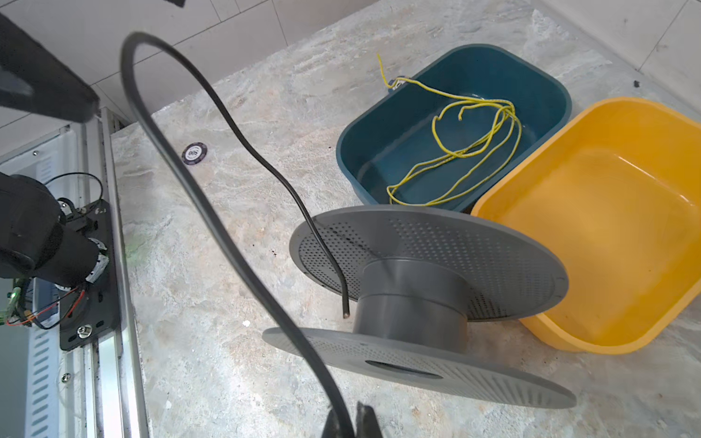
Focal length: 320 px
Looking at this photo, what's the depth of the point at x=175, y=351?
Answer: About 14.0 in.
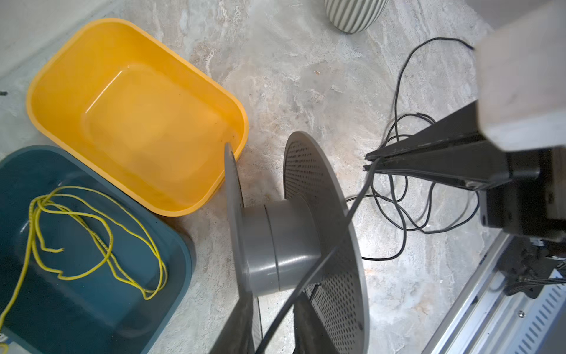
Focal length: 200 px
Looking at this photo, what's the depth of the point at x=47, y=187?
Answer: About 10.3 in.
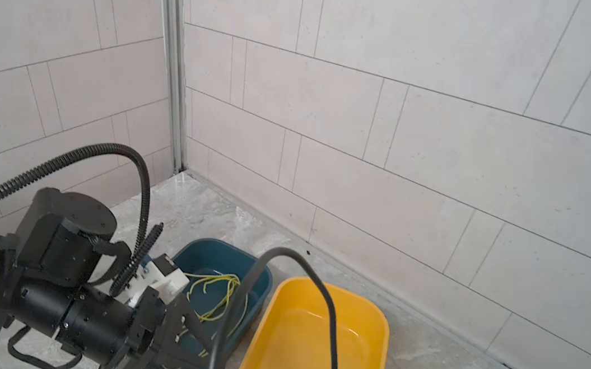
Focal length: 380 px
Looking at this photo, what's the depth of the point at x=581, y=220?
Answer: About 21.6 in.
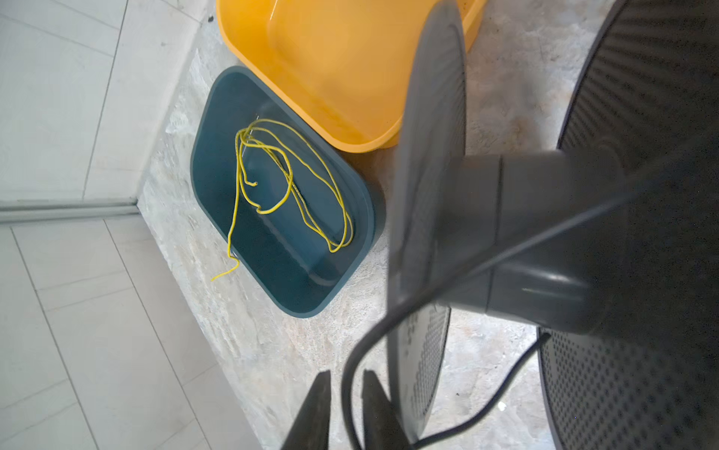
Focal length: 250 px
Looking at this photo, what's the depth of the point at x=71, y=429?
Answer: About 14.4 in.
